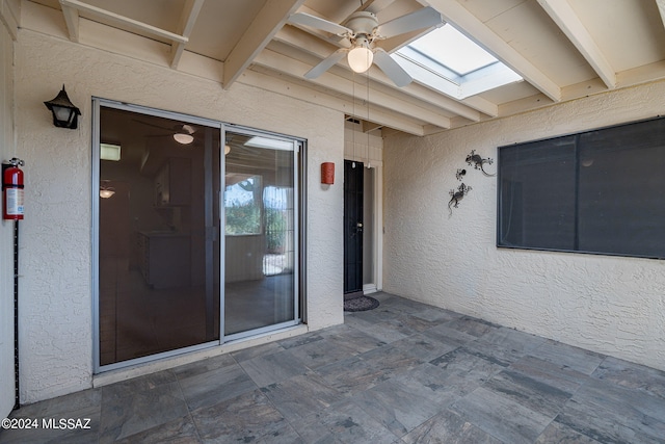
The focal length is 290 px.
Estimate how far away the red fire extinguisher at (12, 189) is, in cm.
177.9
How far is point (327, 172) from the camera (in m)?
3.328
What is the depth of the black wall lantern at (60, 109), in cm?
197.7
